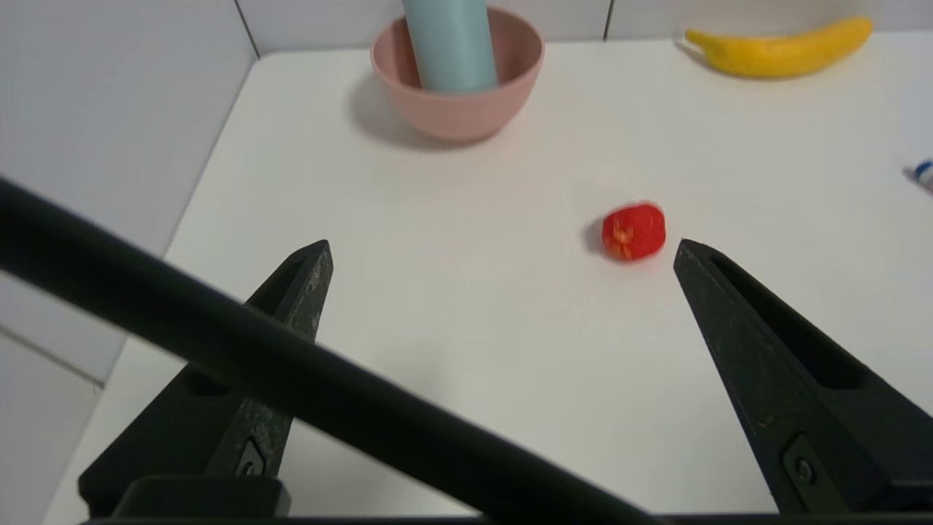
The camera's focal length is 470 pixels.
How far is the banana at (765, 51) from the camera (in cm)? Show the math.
Physical size ≈ 15.1 cm
Edge pixels: (706, 56), (863, 44)
Apparent size = sqrt((863 - 706)^2 + (56 - 44)^2) = 157 px
Distance = focal length * physical size / apparent size = 470 * 15.1 / 157 = 45.2 cm
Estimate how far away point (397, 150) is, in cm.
43.8
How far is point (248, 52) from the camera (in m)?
0.524
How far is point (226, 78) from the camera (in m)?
0.478
